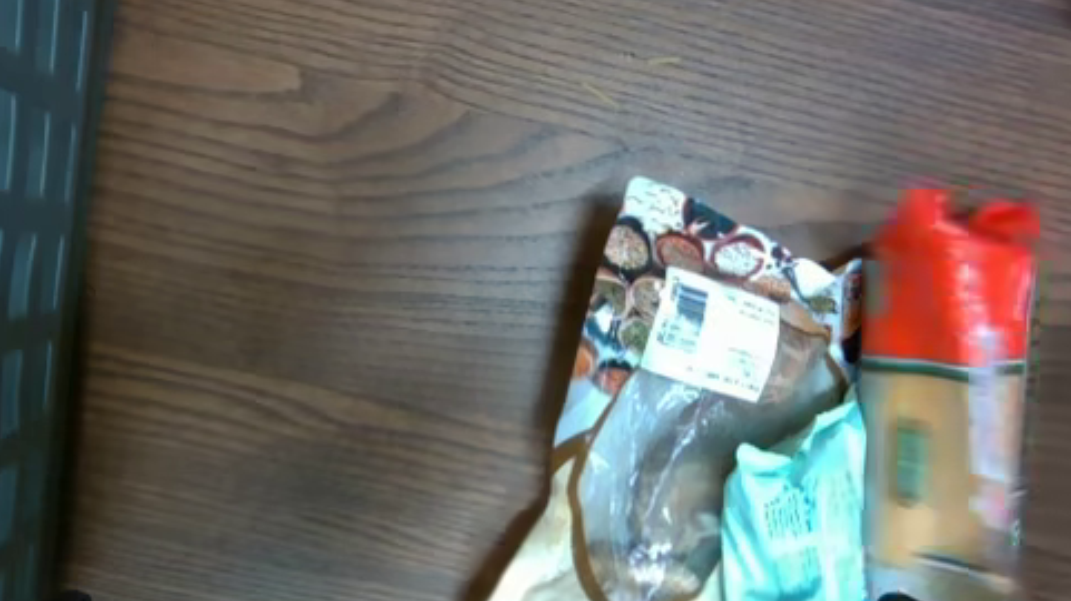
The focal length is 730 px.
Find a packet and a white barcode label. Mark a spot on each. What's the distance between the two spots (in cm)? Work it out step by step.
Packet: at (951, 263), depth ~ 25.7 cm
White barcode label: at (715, 323), depth ~ 27.6 cm
Offset across the image ~ 8.2 cm
Depth offset = 27.6 - 25.7 = 1.9 cm
Total distance = sqrt(offset across the image**2 + depth offset**2) = sqrt(8.2**2 + 1.9**2) = 8.4 cm
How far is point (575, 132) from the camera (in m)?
0.291
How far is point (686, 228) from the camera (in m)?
0.281
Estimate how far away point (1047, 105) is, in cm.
29.8
